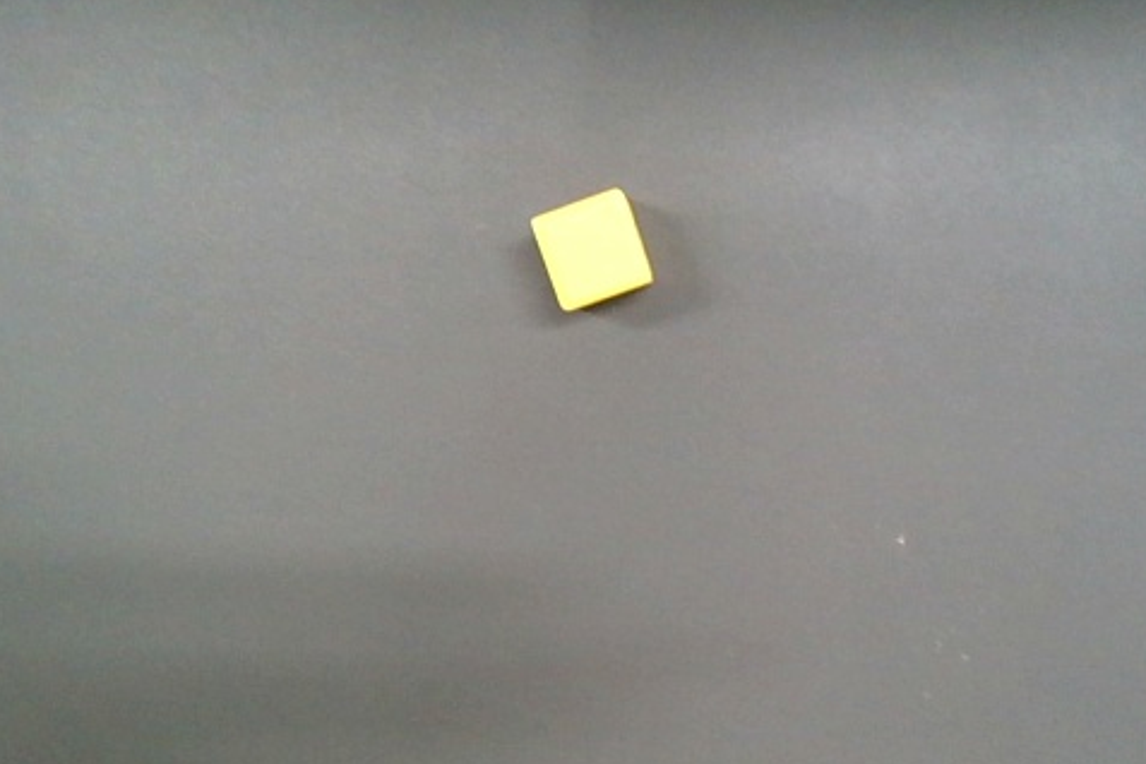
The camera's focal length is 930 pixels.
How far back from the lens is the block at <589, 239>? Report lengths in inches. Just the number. 18.9
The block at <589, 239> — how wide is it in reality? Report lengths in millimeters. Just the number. 52
